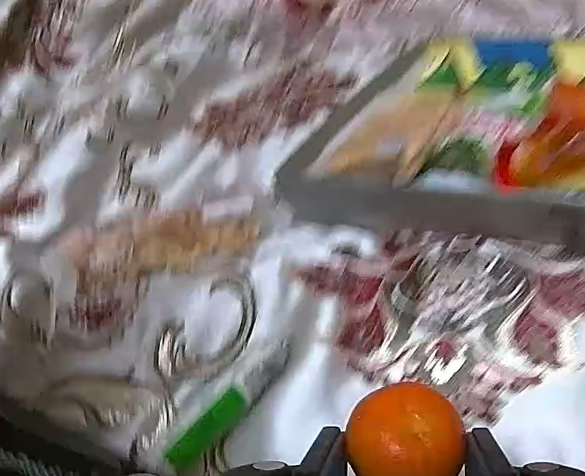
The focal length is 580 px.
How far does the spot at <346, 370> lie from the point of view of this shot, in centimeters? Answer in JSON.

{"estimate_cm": 26.5}

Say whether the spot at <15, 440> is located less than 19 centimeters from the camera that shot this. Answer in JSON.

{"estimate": true}

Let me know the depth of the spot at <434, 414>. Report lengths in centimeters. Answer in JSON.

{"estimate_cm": 13.5}

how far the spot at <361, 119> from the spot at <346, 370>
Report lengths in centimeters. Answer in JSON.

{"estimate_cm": 23.3}

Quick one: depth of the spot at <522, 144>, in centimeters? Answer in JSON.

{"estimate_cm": 31.2}

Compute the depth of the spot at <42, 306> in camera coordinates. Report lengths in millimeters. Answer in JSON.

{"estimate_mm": 315}

